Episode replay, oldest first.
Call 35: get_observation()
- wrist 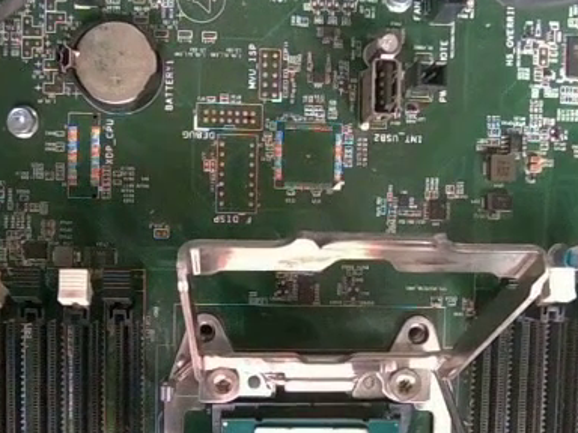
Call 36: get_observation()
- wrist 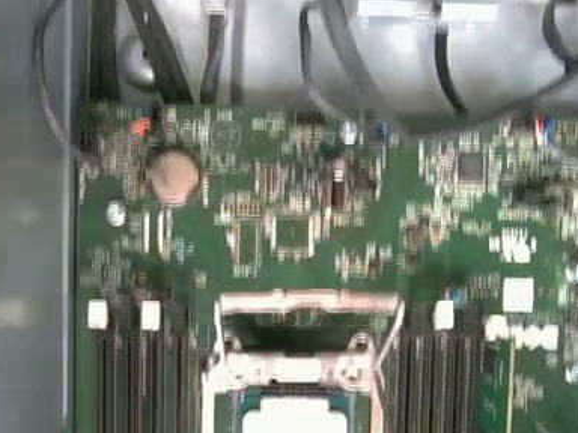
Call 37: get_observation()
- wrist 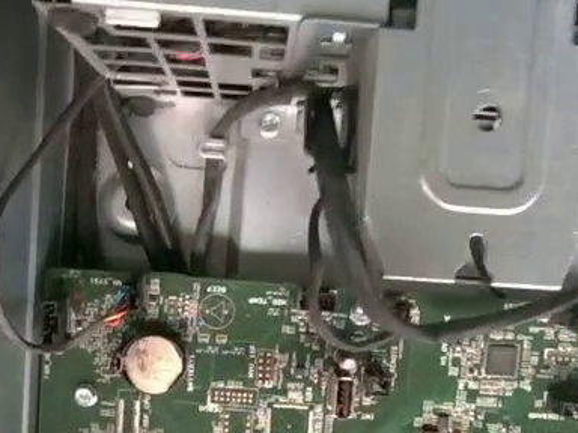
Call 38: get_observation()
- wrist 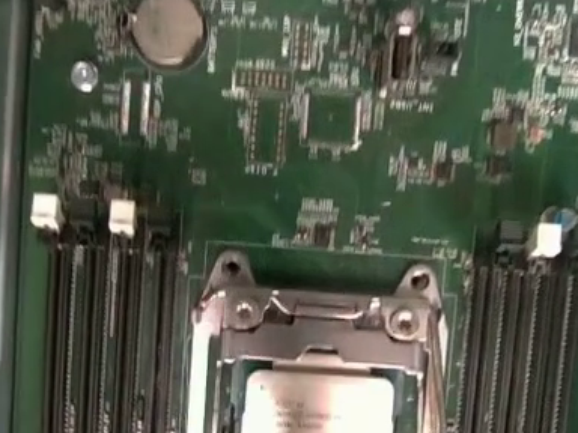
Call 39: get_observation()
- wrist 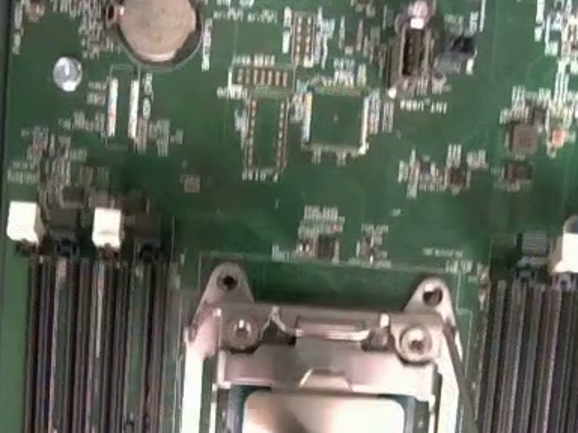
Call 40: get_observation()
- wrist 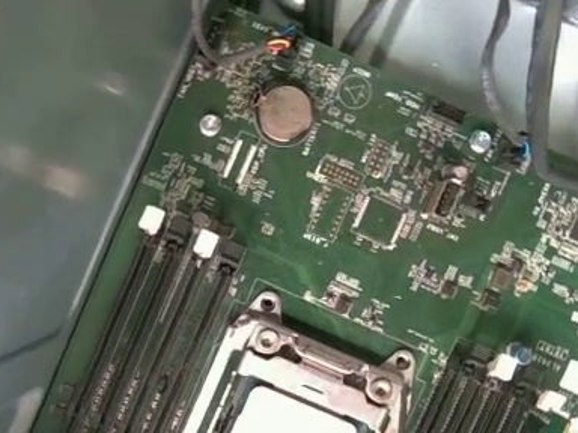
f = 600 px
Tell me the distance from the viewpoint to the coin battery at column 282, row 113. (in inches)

8.8

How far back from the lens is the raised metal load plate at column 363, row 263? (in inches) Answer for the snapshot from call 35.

6.3

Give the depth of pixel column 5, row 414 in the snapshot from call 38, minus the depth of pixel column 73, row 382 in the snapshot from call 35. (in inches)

0.9

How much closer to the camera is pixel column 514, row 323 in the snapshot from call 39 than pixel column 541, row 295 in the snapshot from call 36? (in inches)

3.7

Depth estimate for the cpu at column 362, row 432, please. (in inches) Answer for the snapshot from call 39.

6.1

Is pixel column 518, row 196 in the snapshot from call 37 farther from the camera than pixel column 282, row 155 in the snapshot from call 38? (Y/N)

N

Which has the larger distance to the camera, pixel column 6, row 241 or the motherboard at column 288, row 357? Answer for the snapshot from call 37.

motherboard at column 288, row 357

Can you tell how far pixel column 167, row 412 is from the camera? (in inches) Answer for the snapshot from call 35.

5.9

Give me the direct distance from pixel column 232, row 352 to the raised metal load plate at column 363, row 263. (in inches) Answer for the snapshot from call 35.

1.7

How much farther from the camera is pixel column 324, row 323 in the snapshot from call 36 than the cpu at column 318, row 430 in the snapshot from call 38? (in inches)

3.2

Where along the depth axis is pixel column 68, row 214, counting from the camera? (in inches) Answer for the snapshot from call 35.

6.0

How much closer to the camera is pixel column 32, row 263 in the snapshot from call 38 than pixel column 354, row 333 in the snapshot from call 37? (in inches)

1.5

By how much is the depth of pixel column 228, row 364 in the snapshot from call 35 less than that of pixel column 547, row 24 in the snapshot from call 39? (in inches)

0.9

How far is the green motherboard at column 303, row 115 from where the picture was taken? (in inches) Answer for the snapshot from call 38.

7.1

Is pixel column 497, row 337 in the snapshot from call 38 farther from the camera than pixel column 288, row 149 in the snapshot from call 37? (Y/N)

N

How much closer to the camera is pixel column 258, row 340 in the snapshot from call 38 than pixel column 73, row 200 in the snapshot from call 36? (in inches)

2.9

